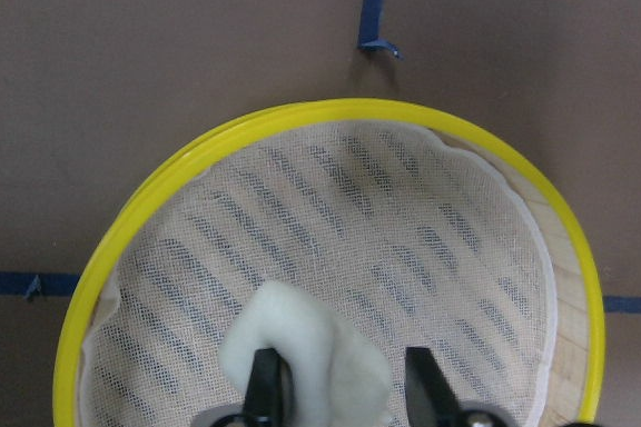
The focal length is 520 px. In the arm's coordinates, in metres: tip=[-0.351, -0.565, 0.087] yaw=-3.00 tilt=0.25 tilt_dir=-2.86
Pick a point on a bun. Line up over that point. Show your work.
Bun: pixel (327, 355)
Spot straight below the gripper: (336, 372)
Error right in the picture: about -0.003 m
Error up in the picture: about 0.007 m
Picture right, in the arm's axes = (cos(yaw), sin(yaw)) = (cos(-3.00), sin(-3.00)) = (-0.990, -0.141)
Picture up, in the arm's axes = (-sin(yaw), cos(yaw)) = (0.141, -0.990)
Move = error right * picture right + error up * picture up = -0.003 * (-0.990, -0.141) + 0.007 * (0.141, -0.990) = (0.004, -0.007) m
Target = tip + move = (-0.351, -0.565) + (0.004, -0.007) = (-0.347, -0.572) m
Length of the move = sqrt(0.004^2 + (-0.007)^2) = 0.008 m
Lined up before the move (within 0.02 m)? 0.008 < 0.02, so yes
